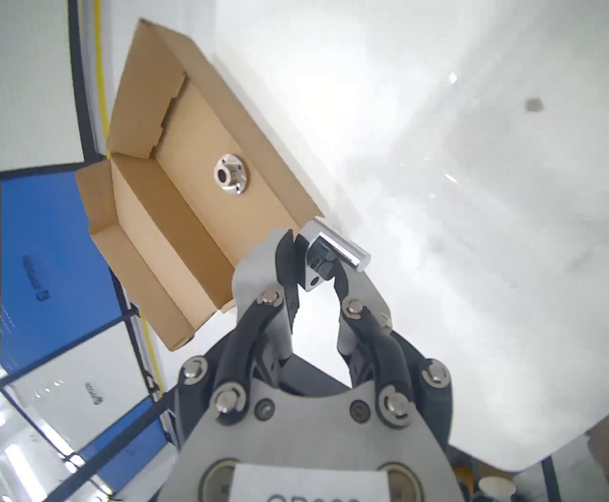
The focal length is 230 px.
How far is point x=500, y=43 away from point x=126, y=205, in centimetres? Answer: 53.8 centimetres
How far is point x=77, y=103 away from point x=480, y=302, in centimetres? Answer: 206.7 centimetres
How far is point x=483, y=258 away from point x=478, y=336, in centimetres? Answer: 9.5 centimetres
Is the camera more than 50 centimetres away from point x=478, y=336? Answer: No
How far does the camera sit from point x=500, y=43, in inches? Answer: 6.2 inches
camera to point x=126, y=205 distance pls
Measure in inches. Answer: 15.7 inches
